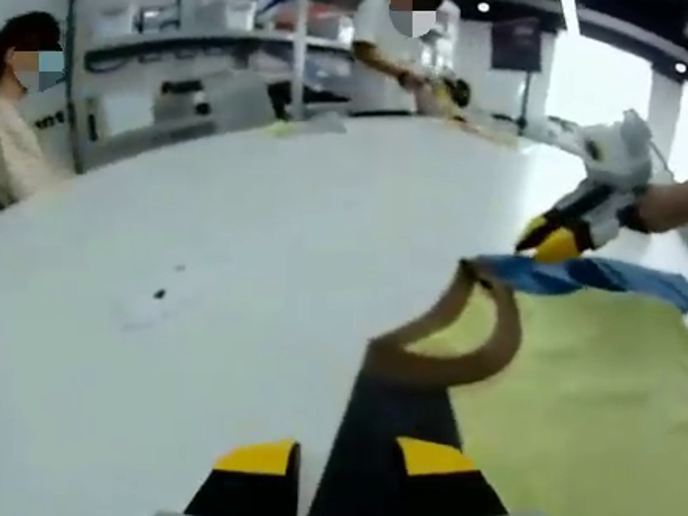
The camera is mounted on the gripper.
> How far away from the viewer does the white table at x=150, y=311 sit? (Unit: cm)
20
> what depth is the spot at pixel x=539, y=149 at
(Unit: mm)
1265
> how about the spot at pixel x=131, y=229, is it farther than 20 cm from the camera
Yes.
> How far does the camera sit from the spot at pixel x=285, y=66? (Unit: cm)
260
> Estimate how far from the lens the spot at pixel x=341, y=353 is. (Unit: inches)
7
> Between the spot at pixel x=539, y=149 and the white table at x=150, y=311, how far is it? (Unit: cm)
157
